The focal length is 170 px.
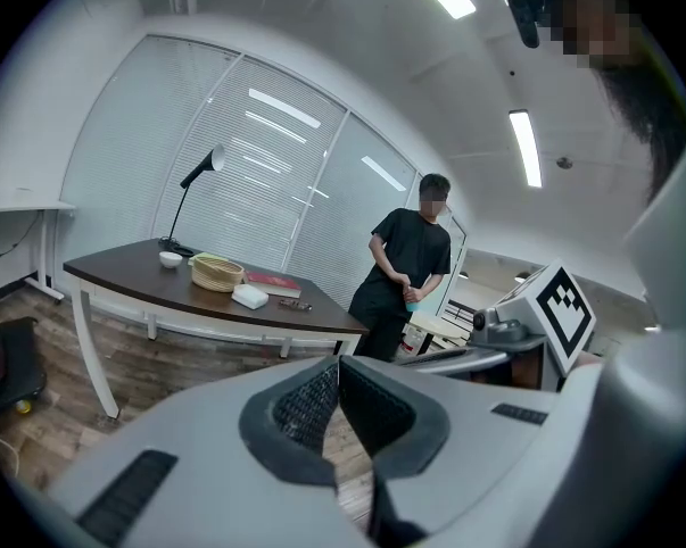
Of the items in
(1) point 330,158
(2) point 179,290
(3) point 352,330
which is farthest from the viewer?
(1) point 330,158

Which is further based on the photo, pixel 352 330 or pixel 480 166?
pixel 480 166

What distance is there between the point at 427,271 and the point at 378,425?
1.246 m

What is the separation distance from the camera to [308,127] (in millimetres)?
1172

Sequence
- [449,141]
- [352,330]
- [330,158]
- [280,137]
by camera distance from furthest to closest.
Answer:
[449,141]
[330,158]
[280,137]
[352,330]

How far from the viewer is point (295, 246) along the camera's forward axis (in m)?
1.411

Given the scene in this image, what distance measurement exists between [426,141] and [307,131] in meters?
1.693

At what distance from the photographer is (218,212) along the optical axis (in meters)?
1.032

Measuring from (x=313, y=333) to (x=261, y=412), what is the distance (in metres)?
0.624

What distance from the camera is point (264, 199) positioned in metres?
1.180

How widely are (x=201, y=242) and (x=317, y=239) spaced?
3.054 ft

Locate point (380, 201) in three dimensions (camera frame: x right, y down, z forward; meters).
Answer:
(0.403, -0.774, 1.738)

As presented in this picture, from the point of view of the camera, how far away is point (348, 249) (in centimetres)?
169.5

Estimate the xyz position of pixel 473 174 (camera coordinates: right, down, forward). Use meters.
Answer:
(2.365, -1.798, 2.418)

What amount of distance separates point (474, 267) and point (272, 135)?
15.060 ft

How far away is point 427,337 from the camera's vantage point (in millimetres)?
1669

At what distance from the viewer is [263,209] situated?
119.8 centimetres

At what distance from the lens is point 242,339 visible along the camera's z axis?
4.403 feet

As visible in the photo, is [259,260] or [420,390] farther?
[259,260]

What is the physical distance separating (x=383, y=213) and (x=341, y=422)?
76.66 inches

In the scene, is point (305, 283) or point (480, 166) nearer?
point (305, 283)

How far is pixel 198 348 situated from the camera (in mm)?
1023

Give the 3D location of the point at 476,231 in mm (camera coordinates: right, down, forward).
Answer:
(2843, -914, 3099)
